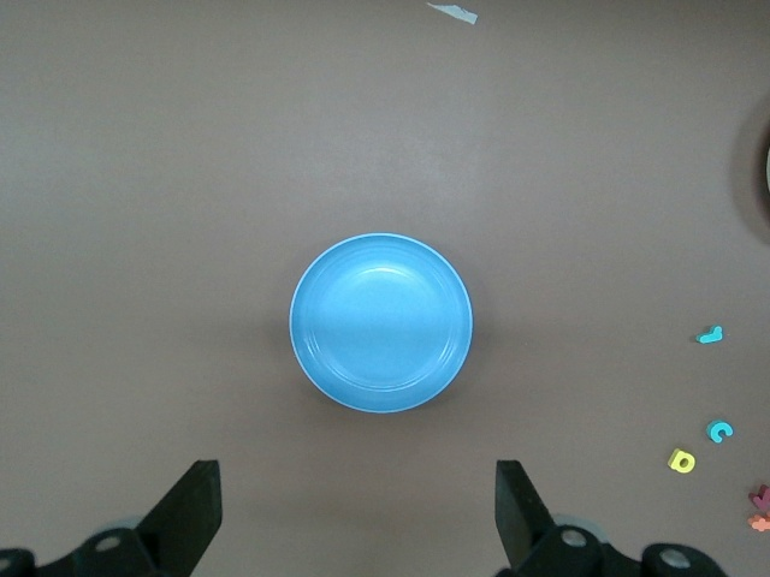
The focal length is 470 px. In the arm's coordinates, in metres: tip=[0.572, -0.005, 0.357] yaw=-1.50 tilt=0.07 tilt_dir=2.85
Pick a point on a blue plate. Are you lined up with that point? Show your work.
Blue plate: at (381, 322)
Spot straight below the gripper: (387, 301)
Gap right in the picture: about -0.007 m
Gap up in the picture: about -0.025 m
Picture right, in the arm's axes = (cos(yaw), sin(yaw)) = (cos(-1.50), sin(-1.50)) = (0.071, -0.997)
Picture up, in the arm's axes = (-sin(yaw), cos(yaw)) = (0.997, 0.071)
Move = gap right * picture right + gap up * picture up = -0.007 * (0.071, -0.997) + (-0.025) * (0.997, 0.071) = (-0.025, 0.005) m
New position = tip + move = (0.572, -0.005) + (-0.025, 0.005) = (0.547, 0.000) m
Distance to move = sqrt((-0.025)^2 + 0.005^2) = 0.025 m
Lined up (within 0.02 m)? 0.025 >= 0.02, so no
